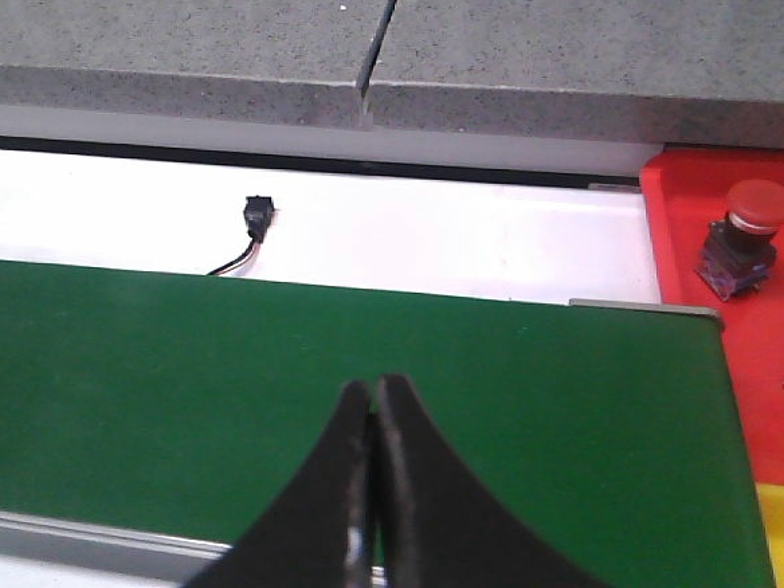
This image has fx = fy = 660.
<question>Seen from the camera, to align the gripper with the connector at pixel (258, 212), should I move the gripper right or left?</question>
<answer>left</answer>
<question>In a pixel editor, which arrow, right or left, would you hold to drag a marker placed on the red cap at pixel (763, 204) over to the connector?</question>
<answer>left</answer>
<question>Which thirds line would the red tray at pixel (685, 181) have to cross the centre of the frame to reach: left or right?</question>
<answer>left</answer>
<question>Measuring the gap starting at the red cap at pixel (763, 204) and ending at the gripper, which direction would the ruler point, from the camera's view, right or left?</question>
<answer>left</answer>
